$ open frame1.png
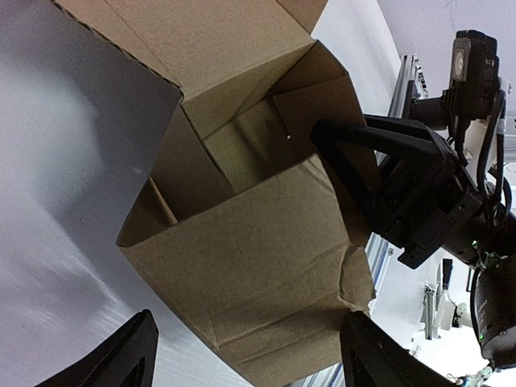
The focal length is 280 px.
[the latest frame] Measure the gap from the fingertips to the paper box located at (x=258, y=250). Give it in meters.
0.036 meters

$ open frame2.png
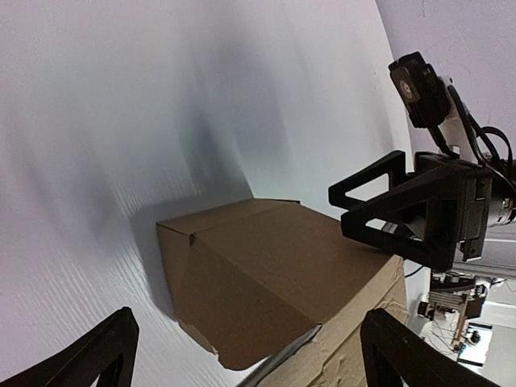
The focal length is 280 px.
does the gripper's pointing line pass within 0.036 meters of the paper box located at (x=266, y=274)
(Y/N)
Y

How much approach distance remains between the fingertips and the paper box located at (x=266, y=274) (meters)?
0.055 meters

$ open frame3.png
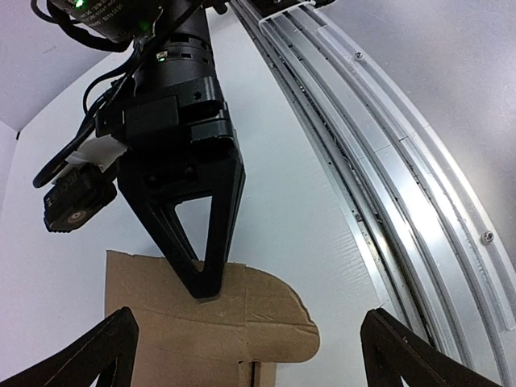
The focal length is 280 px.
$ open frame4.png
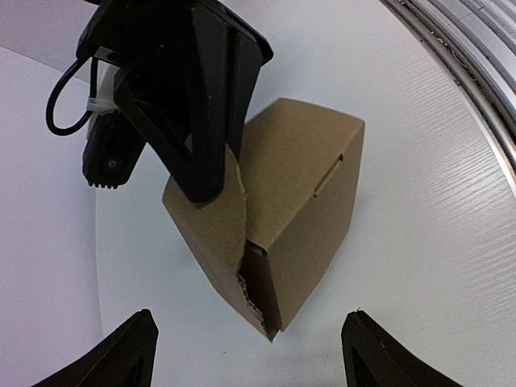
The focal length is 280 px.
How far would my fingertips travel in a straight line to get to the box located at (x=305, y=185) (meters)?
0.063 meters

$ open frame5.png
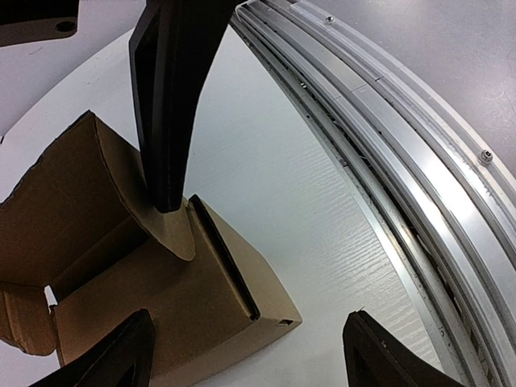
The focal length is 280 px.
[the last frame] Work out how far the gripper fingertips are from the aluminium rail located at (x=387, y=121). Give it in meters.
0.195 meters

